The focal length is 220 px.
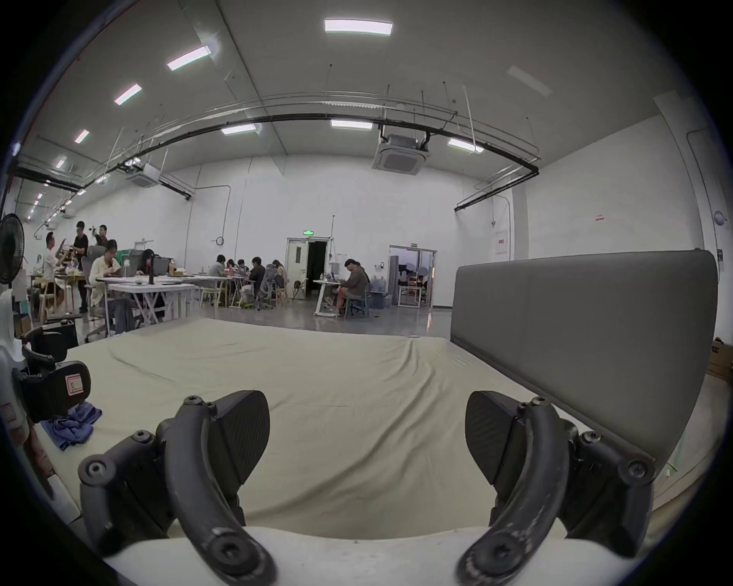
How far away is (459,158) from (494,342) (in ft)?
24.734

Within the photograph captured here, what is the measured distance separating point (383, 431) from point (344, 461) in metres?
0.139

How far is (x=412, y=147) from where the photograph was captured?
3.375m

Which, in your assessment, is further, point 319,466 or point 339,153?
point 339,153

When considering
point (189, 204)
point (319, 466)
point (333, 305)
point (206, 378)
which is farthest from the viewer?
point (189, 204)

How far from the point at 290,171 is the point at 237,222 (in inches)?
104.04

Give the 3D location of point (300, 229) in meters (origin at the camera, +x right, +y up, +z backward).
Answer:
(-2.209, 2.130, -6.877)

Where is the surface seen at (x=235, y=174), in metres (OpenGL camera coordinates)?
(-4.926, 4.477, -6.425)

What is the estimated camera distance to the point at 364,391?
2.181 feet

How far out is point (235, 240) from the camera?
6615 mm

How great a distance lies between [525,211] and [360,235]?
6159mm

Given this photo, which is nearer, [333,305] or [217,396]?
[217,396]

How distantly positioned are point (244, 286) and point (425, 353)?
4.532 m

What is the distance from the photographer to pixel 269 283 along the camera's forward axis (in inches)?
181.04

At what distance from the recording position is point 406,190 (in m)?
7.082

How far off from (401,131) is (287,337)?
619.1 cm

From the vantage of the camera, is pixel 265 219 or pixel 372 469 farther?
pixel 265 219

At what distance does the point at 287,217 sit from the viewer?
22.304 ft

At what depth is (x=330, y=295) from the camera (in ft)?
16.271

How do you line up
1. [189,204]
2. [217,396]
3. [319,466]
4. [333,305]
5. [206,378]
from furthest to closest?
[189,204]
[333,305]
[206,378]
[217,396]
[319,466]

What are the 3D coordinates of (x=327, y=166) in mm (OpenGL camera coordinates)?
(-1373, 4476, -6784)

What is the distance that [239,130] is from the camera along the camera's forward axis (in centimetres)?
447.7

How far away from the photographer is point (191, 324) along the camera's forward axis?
1.120 metres
